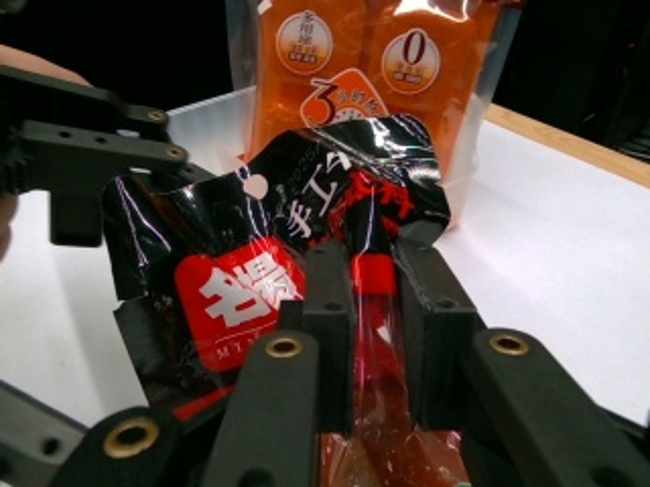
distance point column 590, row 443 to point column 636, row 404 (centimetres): 21.8
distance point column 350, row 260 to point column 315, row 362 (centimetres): 3.3
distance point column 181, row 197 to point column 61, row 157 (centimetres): 5.3
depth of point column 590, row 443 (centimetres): 4.8
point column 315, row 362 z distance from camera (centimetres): 6.1
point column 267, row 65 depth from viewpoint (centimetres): 28.7
